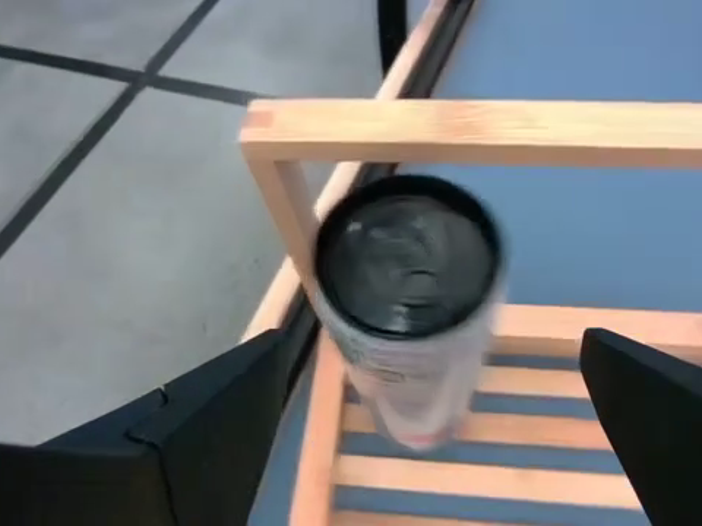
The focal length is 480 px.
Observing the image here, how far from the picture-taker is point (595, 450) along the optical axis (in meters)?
0.247

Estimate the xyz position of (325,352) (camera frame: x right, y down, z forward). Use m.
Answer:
(-0.014, 0.053, 0.280)

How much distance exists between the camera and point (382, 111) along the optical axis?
0.477ft

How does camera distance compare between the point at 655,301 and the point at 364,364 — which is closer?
the point at 364,364

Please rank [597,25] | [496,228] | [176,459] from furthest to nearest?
[597,25] → [496,228] → [176,459]

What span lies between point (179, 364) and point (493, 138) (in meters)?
1.285

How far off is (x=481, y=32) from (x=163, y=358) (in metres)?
1.162

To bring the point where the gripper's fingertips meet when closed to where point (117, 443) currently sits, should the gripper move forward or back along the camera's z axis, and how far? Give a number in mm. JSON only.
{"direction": "back", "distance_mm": 48}

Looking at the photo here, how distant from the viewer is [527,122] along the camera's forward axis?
13.5cm

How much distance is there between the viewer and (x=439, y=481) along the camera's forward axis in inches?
9.87

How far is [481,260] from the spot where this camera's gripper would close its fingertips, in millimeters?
32

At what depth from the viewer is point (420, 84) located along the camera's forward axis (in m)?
0.397

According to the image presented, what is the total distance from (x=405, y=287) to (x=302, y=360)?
171 millimetres

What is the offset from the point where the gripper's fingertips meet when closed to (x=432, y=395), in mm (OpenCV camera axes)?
(8, 24, 48)

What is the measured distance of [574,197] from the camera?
37.1 cm

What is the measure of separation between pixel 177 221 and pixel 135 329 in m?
0.385

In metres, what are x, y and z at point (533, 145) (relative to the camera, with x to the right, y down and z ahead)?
(0.052, -0.034, 0.131)

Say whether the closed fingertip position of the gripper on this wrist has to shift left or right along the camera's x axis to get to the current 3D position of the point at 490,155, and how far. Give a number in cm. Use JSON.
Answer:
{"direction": "right", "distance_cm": 2.1}

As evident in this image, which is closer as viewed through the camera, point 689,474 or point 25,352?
point 689,474

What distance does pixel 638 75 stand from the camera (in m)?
0.386

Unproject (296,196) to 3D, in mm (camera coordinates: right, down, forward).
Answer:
(-19, -24, 171)

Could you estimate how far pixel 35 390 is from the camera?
131.7 centimetres

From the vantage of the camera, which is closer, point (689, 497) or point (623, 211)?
point (689, 497)

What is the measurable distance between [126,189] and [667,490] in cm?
184.5

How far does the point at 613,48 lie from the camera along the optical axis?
0.406 meters

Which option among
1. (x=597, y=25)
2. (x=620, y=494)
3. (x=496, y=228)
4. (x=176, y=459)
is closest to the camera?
(x=176, y=459)

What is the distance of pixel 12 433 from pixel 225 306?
0.601 meters
